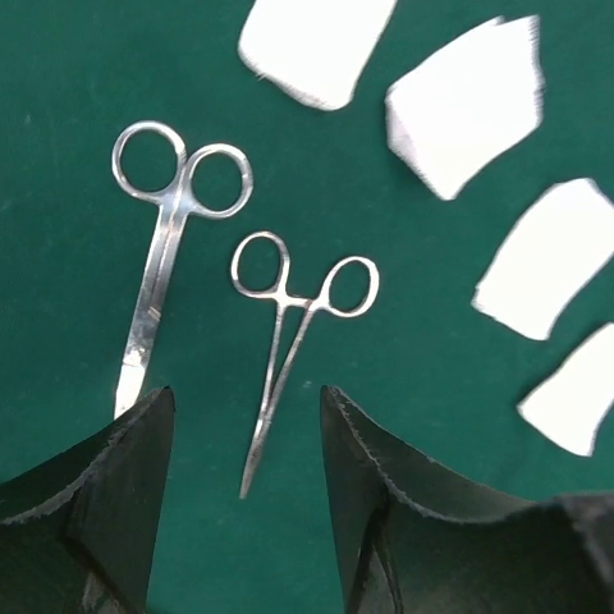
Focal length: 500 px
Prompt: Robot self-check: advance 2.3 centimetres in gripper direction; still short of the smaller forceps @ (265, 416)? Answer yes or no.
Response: yes

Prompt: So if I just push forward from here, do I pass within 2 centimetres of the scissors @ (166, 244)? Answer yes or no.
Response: no

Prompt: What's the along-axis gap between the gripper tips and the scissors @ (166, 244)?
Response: 7.0 centimetres

